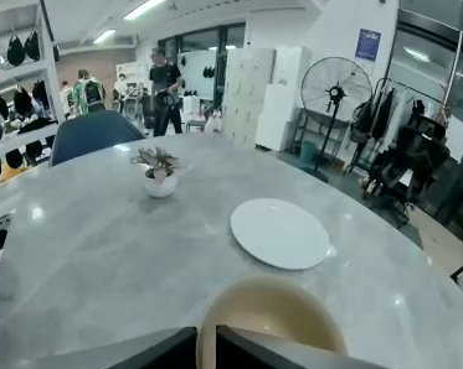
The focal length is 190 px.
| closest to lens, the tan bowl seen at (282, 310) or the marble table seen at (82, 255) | The tan bowl |
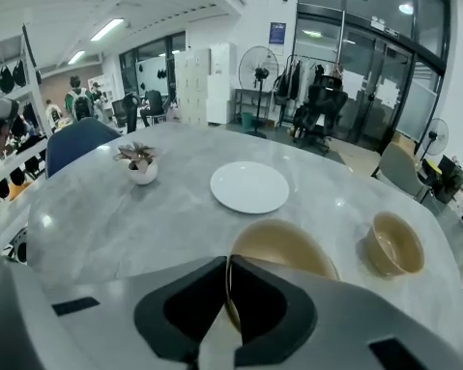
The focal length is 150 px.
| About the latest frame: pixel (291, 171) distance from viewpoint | 13.5 inches |
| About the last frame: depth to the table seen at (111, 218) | 8.3 inches |
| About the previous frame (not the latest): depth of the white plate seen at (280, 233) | 10.9 inches |
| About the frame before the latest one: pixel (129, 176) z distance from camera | 15.7 inches |
